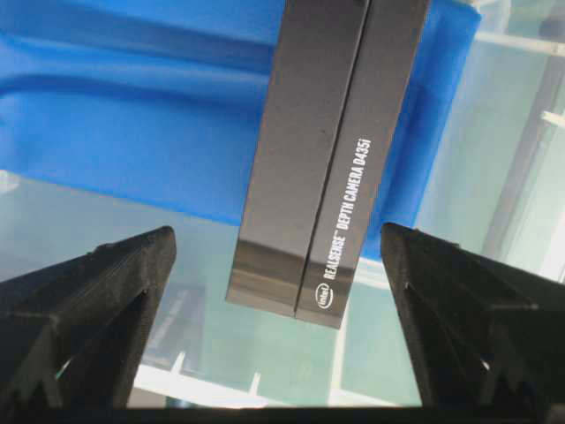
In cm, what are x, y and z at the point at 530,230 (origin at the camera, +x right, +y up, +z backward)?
(7.9, -0.3, -18.1)

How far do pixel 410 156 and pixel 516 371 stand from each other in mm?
241

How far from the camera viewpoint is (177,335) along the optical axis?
0.966 feet

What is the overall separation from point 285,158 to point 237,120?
3.75 inches

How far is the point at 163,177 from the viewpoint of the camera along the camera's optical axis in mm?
331

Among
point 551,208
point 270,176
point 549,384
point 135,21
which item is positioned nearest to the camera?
point 549,384

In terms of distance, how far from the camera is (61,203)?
344 millimetres

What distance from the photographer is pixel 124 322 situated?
130 millimetres

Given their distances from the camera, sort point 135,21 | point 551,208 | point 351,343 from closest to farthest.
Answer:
point 551,208 < point 351,343 < point 135,21

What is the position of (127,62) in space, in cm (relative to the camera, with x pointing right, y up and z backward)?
(-8.3, 8.7, -31.5)

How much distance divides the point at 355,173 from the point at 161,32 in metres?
0.15

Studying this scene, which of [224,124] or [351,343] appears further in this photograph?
[224,124]

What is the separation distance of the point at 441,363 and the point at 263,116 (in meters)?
0.13

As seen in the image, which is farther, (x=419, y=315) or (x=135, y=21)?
(x=135, y=21)

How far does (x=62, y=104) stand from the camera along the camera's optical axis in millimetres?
325

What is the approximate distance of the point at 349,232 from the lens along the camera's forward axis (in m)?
0.23

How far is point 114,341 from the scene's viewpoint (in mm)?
127

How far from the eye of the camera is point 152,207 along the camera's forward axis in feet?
1.12

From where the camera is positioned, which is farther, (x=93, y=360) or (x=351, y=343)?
(x=351, y=343)

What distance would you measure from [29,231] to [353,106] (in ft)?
0.75

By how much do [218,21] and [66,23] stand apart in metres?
0.09

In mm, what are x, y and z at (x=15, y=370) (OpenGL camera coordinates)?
(-37, -21, -81)

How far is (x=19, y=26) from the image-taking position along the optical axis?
1.037 feet
